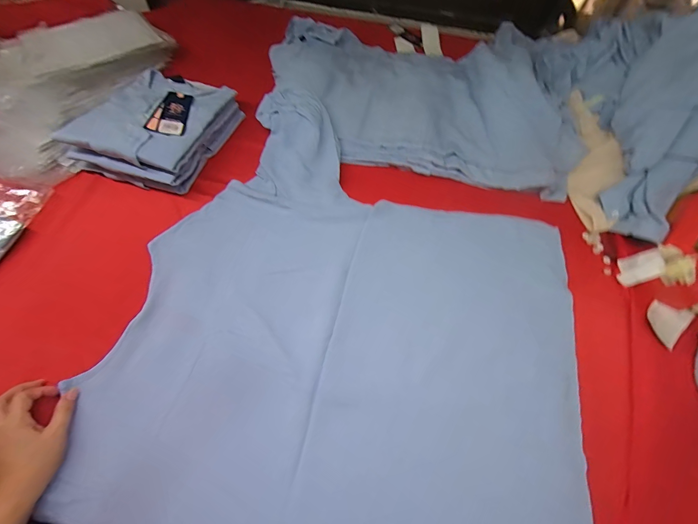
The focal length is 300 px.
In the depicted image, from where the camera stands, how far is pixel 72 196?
541mm

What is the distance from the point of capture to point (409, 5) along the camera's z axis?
42.27 inches

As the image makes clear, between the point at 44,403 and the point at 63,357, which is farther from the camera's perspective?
the point at 63,357

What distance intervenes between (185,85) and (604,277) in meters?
0.875

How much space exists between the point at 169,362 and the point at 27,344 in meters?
0.232

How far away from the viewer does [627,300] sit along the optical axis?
0.480 m

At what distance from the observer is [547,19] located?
97.4 centimetres

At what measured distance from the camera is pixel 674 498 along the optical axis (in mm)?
338

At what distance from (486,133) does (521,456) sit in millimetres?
567

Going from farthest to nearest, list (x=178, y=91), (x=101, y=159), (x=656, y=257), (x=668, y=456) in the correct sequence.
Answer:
(x=178, y=91) → (x=101, y=159) → (x=656, y=257) → (x=668, y=456)

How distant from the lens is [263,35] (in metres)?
1.040

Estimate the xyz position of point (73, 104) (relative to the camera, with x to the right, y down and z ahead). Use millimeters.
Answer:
(-578, -329, 625)

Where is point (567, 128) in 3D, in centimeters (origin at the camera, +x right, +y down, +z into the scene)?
(41.5, -25.2, 56.5)

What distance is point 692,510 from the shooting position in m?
0.327

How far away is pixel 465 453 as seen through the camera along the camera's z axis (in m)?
0.396

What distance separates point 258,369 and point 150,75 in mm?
667

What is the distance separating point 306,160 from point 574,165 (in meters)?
0.515

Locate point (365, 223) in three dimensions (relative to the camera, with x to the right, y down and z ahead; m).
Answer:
(0.030, -0.069, 0.539)

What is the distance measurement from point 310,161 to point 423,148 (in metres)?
0.224

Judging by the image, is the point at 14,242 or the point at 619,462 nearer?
the point at 619,462

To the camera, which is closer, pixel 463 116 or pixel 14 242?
pixel 14 242

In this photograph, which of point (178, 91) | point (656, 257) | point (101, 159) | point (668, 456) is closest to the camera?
point (668, 456)

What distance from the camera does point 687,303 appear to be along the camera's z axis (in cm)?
46.7
